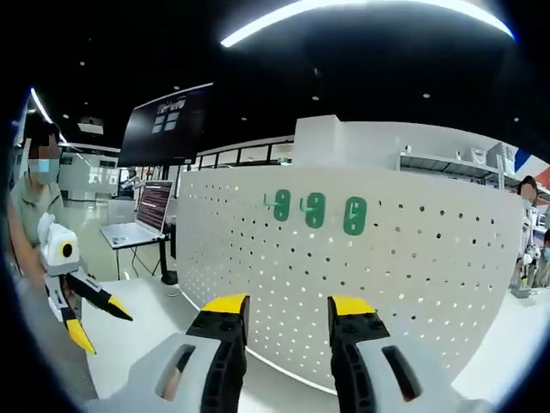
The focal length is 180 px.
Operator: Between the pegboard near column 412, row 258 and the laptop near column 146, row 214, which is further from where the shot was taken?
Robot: The laptop, by depth.
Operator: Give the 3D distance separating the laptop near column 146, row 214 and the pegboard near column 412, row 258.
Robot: 38.8 in
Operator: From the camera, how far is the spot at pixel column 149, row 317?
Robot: About 11.9 in.
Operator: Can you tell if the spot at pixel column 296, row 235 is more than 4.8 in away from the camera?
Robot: Yes.
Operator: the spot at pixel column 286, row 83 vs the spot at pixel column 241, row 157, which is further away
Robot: I'd go with the spot at pixel column 241, row 157.
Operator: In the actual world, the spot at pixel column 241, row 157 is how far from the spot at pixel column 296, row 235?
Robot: About 179.6 in, straight-line.
